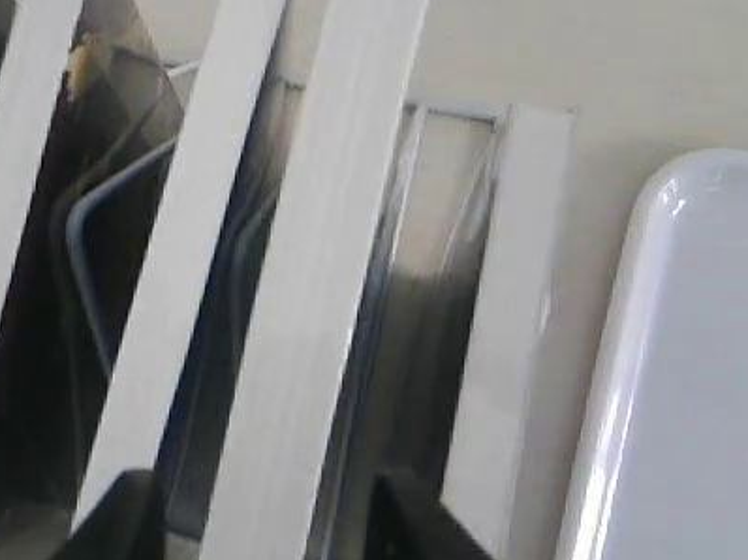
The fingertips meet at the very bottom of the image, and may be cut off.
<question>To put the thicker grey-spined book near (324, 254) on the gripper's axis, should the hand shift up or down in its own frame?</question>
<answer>Up.</answer>
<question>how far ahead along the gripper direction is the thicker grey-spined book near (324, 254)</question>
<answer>5.4 centimeters.</answer>
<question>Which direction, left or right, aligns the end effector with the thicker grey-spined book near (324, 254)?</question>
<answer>Right.</answer>
